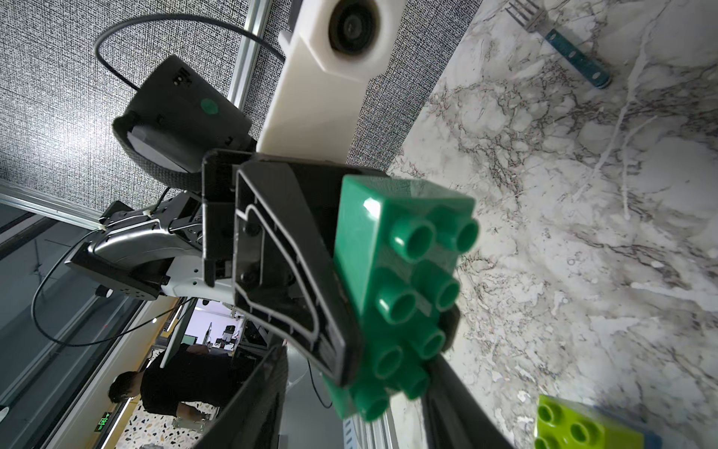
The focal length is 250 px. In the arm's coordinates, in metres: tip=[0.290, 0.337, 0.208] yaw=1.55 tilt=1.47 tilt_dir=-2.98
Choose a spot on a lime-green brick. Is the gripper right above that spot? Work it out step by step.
Lime-green brick: pixel (572, 426)
Where the gripper would land: (572, 423)
Error right in the picture ≈ 0.000 m
Error up in the picture ≈ -0.002 m
Picture right, in the arm's axes = (cos(yaw), sin(yaw)) = (cos(1.55), sin(1.55)) = (0.021, 1.000)
Picture up, in the arm's axes = (-sin(yaw), cos(yaw)) = (-1.000, 0.021)
Move = error right * picture right + error up * picture up = 0.000 * (0.021, 1.000) + (-0.002) * (-1.000, 0.021) = (0.002, 0.000) m
Target = tip + move = (0.290, 0.337) + (0.002, 0.000) = (0.292, 0.337) m
Distance to move = sqrt(0.002^2 + 0.000^2) = 0.002 m
Lined up (within 0.02 m)? 0.002 < 0.02, so yes
